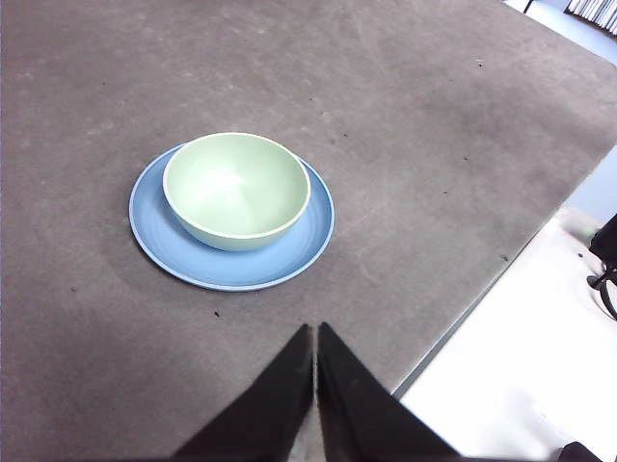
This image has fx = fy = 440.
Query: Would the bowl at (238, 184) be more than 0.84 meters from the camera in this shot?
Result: no
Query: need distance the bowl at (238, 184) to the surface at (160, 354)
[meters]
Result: about 0.191 meters
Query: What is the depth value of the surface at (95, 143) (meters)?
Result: about 0.488 meters
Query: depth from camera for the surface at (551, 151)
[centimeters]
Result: about 63.2 centimeters
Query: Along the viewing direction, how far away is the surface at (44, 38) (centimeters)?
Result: about 58.5 centimeters
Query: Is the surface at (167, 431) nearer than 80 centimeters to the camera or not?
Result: yes
